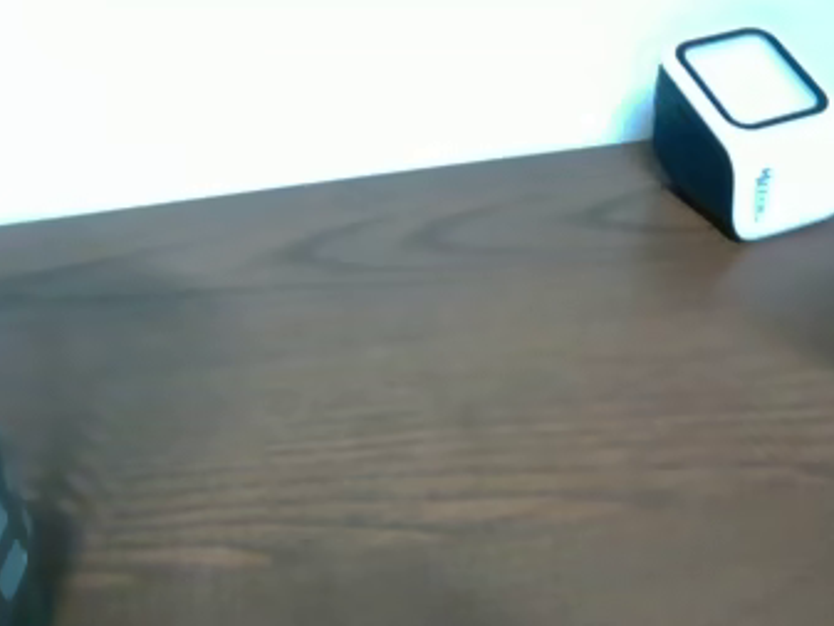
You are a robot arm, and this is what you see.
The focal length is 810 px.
Question: Would the scanner seen at (758, 134) go between two walls 6 cm apart? Answer yes or no.
Answer: no

Question: Range to the scanner seen at (758, 134)? Report lengths in centimeters.
Answer: approx. 44.8 cm

